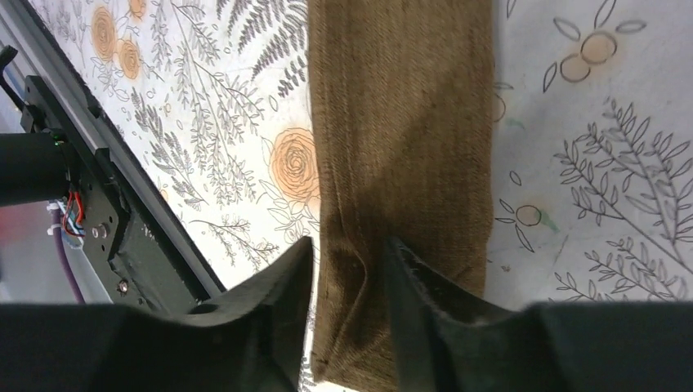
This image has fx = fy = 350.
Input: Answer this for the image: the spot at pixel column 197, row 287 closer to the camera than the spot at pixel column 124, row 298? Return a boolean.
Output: True
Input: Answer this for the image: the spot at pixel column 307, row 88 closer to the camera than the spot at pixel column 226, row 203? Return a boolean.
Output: True
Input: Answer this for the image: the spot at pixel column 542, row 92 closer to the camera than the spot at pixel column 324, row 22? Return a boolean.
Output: True
